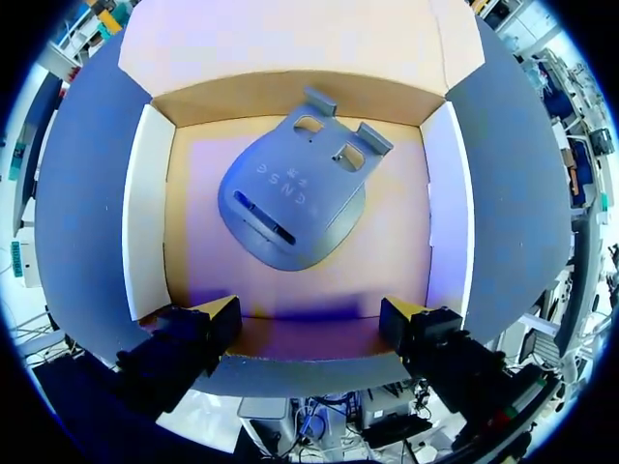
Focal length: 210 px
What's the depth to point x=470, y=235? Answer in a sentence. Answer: Its depth is about 0.083 m.
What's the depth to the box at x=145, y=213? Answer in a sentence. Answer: Its depth is about 0.100 m.
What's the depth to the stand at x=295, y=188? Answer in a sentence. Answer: Its depth is about 0.094 m.
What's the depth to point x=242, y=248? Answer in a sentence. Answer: Its depth is about 0.118 m.
